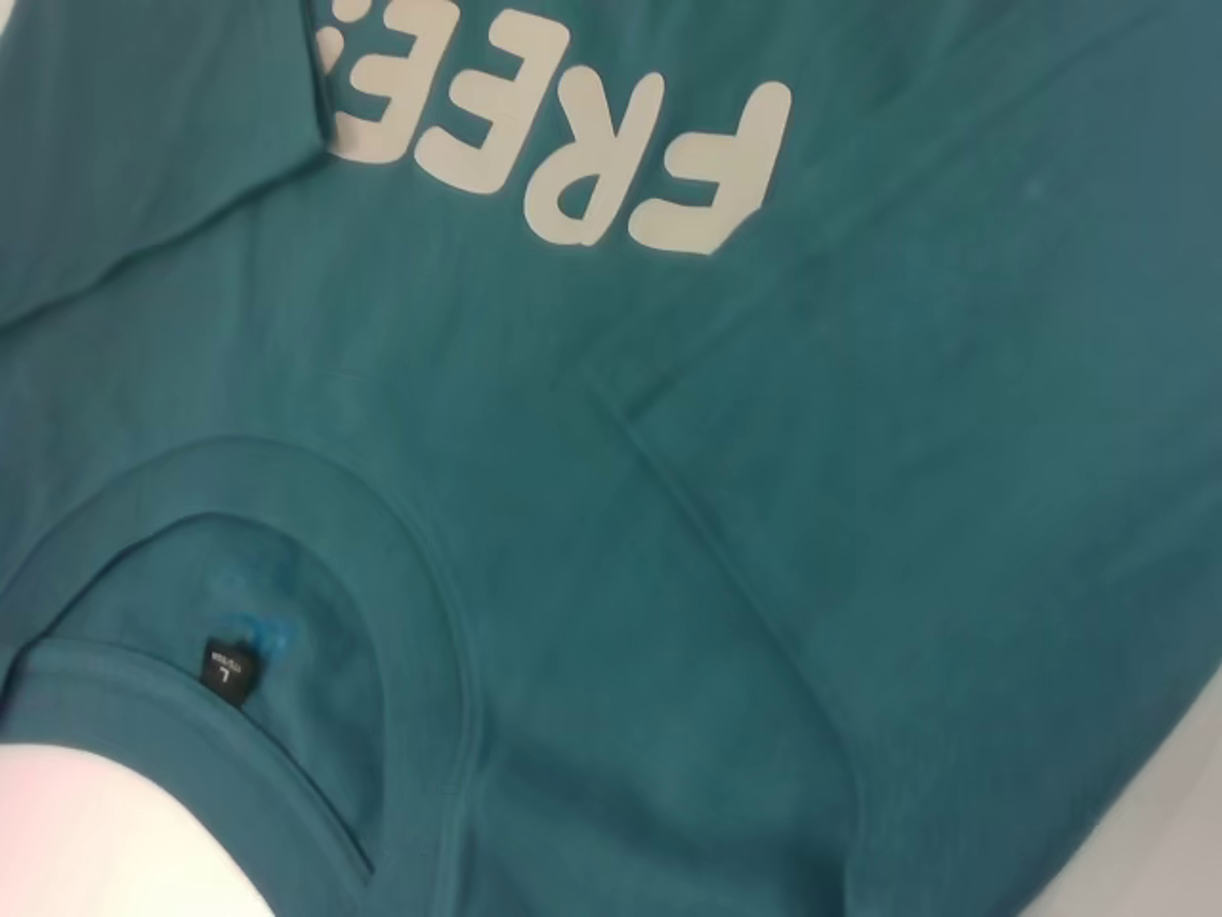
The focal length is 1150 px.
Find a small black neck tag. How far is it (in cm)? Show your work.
Position in the image: (231, 667)
Edges: (224, 698), (234, 645)
Size in pixels = sqrt((234 - 224)^2 + (698 - 645)^2) = 54 px
Real size: about 1.4 cm
Depth = focal length * real size / size in pixels = 1150 * 1.4 / 54 = 29.8 cm
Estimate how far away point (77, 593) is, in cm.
35.2
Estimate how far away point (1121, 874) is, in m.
0.222
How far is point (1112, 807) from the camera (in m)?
0.225
